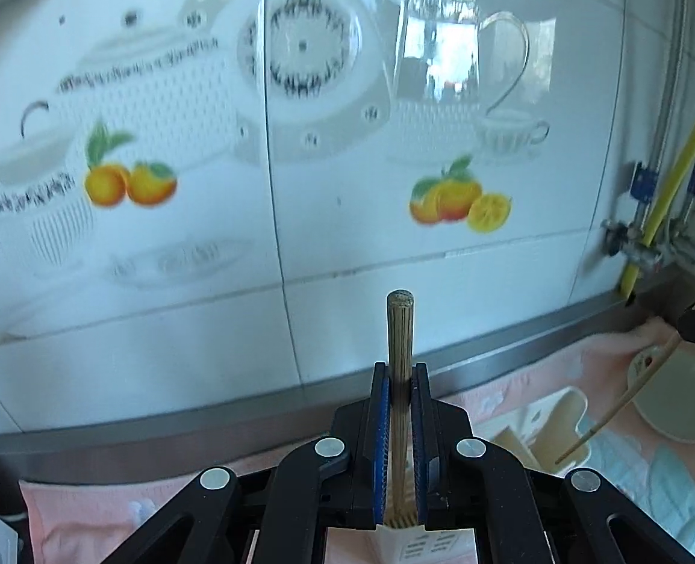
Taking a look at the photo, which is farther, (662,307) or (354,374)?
(662,307)

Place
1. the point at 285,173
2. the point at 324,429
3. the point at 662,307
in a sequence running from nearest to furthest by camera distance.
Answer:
the point at 285,173 → the point at 324,429 → the point at 662,307

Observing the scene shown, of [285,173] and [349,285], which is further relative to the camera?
[349,285]

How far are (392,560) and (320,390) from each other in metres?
0.164

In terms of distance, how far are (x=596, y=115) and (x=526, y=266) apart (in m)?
0.173

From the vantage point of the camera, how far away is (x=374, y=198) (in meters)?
0.257

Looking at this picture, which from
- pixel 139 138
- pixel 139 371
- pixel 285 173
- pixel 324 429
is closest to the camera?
pixel 139 138

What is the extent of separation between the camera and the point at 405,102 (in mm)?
225

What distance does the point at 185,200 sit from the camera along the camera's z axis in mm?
218

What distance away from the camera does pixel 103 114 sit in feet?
0.560

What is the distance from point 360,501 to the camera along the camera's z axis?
2.57 inches

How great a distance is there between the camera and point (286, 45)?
0.186 m

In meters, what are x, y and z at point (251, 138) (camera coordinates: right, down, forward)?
(-0.061, -0.087, 0.211)

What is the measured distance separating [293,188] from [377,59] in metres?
0.100

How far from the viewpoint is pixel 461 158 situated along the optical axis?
0.850 feet

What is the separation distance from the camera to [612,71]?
0.247m

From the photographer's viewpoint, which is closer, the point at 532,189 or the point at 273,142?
the point at 273,142

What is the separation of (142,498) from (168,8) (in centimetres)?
41.8

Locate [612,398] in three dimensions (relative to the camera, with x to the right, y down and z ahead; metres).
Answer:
(0.354, 0.163, 0.392)

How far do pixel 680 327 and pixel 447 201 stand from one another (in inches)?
7.56

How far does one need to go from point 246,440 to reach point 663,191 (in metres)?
0.556

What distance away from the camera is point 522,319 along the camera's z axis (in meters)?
0.385

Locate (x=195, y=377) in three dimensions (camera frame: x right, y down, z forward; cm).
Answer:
(-13.1, 7.9, 29.0)
